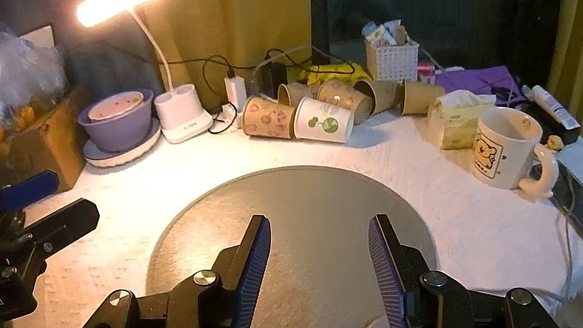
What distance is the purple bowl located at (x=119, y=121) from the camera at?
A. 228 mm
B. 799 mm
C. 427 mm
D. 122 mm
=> C. 427 mm
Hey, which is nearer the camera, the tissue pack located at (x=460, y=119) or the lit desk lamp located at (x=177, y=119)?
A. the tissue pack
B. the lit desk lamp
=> A. the tissue pack
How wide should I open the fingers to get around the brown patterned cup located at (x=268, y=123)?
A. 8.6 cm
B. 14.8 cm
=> A. 8.6 cm
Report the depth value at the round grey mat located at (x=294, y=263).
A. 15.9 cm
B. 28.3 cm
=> B. 28.3 cm
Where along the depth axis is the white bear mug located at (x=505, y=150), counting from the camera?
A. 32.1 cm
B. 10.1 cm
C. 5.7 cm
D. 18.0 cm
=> A. 32.1 cm
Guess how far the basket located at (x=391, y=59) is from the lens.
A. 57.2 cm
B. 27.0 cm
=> A. 57.2 cm
